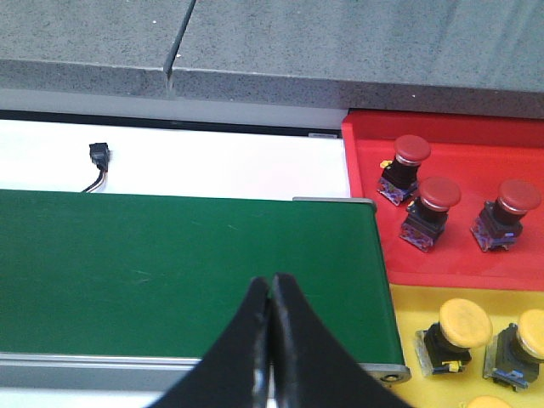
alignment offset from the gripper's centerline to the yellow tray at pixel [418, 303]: 0.133 metres right, then 0.160 metres down
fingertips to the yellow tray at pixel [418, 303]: 0.311 metres
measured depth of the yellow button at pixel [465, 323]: 0.306 metres
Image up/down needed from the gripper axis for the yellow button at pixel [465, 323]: Down
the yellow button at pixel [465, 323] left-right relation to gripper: Right
